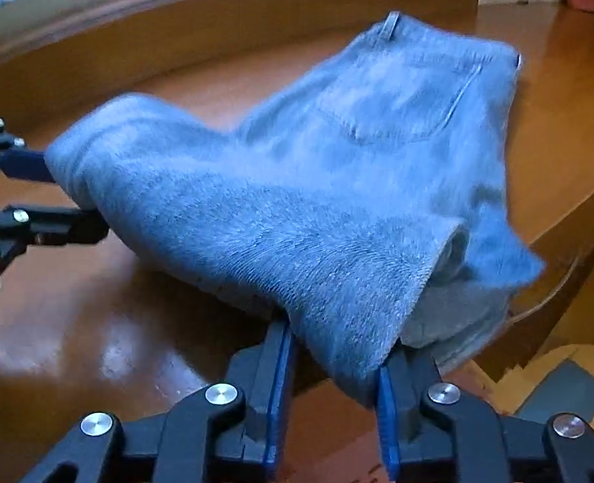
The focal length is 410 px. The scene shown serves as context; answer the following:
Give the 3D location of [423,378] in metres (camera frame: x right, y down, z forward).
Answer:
(0.030, 0.033, 0.092)

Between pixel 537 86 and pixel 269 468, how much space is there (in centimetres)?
44.0

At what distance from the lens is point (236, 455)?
7.4cm

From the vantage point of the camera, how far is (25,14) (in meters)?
0.342

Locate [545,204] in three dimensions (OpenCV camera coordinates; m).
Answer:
(0.166, -0.022, 0.239)

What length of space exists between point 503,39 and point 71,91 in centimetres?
54.6

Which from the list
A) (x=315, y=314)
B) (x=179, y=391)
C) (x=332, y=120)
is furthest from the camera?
(x=332, y=120)

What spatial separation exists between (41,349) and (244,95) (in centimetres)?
27.6

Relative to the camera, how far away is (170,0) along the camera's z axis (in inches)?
14.50

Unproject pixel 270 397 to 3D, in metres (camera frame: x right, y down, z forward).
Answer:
(-0.006, 0.036, 0.089)

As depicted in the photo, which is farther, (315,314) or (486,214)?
(486,214)

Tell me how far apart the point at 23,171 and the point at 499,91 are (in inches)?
13.61

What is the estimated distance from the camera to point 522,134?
0.297m

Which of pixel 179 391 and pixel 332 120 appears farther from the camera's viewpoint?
pixel 332 120

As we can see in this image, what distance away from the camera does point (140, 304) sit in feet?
0.680

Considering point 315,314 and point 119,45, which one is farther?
point 119,45

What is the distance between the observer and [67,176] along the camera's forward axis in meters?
0.172

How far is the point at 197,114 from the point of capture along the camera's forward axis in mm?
343

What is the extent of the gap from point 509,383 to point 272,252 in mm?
989

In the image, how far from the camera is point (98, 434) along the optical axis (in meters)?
0.072

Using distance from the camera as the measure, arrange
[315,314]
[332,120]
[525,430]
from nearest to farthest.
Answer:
[525,430], [315,314], [332,120]

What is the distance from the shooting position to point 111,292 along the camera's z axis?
0.706ft

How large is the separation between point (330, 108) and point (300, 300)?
8.88 inches
